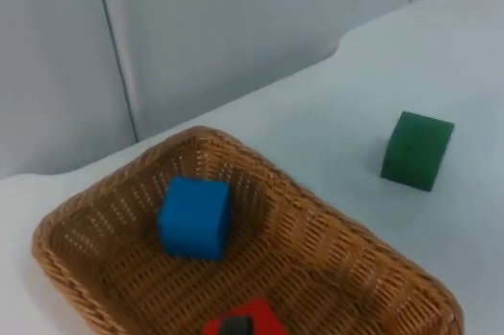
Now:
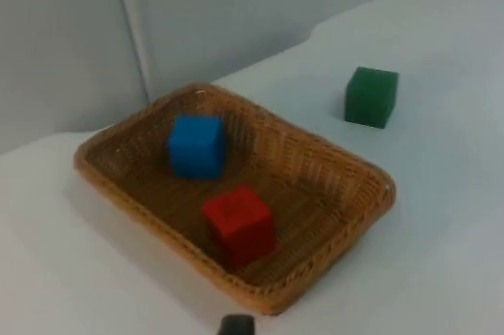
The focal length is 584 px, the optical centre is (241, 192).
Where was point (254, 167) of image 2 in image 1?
[268, 245]
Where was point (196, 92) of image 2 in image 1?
[197, 139]
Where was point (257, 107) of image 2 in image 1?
[275, 170]
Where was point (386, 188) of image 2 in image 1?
[451, 317]
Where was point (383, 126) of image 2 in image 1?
[429, 188]
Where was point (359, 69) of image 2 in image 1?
[403, 115]
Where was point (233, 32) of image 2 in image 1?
[243, 47]
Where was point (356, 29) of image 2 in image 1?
[392, 42]
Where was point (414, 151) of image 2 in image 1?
[470, 228]
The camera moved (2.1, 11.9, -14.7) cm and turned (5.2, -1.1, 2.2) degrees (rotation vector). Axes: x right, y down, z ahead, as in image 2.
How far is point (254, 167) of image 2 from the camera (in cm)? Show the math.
Match in image 1: (268, 245)
Lens distortion: small
Corrected for the turn = (268, 245) rotated by (-5.2, 1.1, -2.2) degrees = (283, 298)
Shift in y = 298 - 167 = 131 px
Pixels from centre = 298 - 192 = 106 px
Depth = (focal length * move down - pixels from centre * move ahead) / shift = (584 * 11.9 - 106 * (-14.7)) / 131 = (6949.6 - (-1558.2)) / 131 = 8507.8 / 131 = 64.9 cm
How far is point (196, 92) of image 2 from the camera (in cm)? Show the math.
Match in image 1: (197, 139)
Lens distortion: small
Corrected for the turn = (197, 139) rotated by (-5.2, 1.1, -2.2) degrees = (207, 194)
Shift in y = 194 - 92 = 102 px
Pixels from centre = 194 - 192 = 2 px
Depth = (focal length * move down - pixels from centre * move ahead) / shift = (584 * 11.9 - 2 * (-14.7)) / 102 = (6949.6 - (-29.4)) / 102 = 6979 / 102 = 68.4 cm
